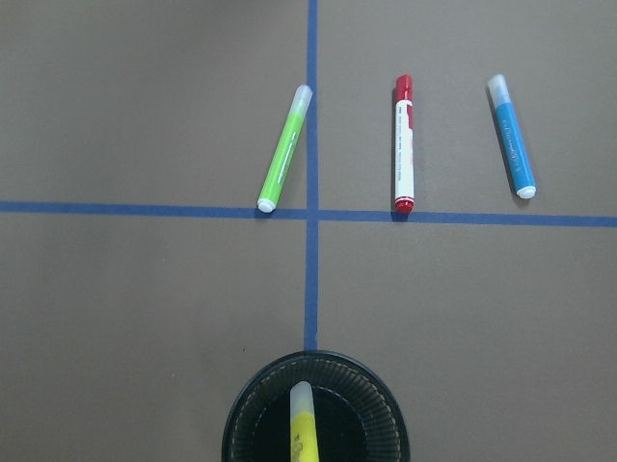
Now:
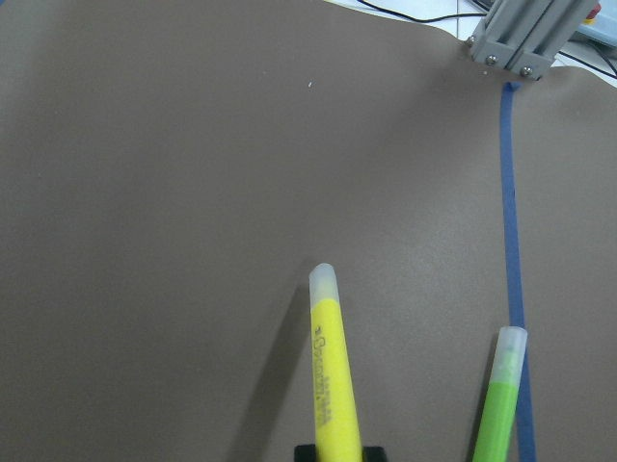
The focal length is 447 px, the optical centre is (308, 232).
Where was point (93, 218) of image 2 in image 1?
[40, 84]
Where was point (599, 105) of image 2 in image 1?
out of view
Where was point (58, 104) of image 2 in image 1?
[7, 30]
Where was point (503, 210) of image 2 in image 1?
[308, 29]
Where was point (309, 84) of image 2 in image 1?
out of view
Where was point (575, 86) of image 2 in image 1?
out of view
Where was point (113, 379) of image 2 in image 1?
[67, 155]
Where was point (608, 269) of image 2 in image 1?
[383, 49]
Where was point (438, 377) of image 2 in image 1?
[258, 126]
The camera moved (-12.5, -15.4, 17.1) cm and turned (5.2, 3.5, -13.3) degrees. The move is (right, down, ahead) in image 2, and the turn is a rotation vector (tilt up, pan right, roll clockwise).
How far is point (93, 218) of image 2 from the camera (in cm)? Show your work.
In image 1: (40, 84)
Lens distortion: small
Without the rotation = (40, 84) rotated by (-5.2, -3.5, 13.3) degrees = (49, 63)
Disparity in y = 63 − 218 = -155 px
Pixels from centre = 63 − 232 = -169 px
Depth = (focal length × move down − pixels from centre × move ahead) ÷ disparity = (447 × (-15.4) − (-169) × 17.1) ÷ (-155) = (-6883.8 − (-2889.9)) ÷ (-155) = -3993.9 ÷ (-155) = 25.8 cm
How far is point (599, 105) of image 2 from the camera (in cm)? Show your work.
In image 1: out of view, so can't triangulate
Estimated depth ≈ 40.2 cm
